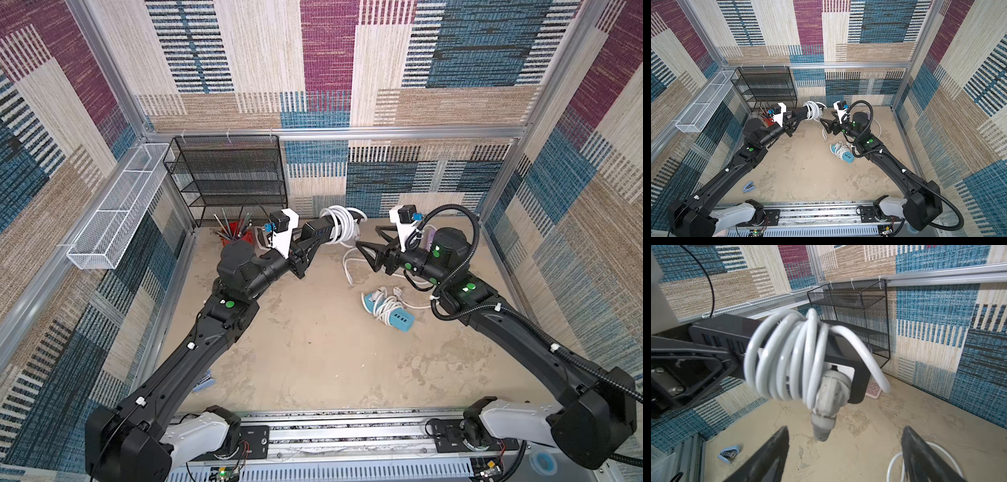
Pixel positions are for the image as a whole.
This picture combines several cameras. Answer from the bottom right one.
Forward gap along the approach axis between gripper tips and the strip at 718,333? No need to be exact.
6 cm.
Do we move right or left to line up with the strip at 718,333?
Pretty sure it's left.
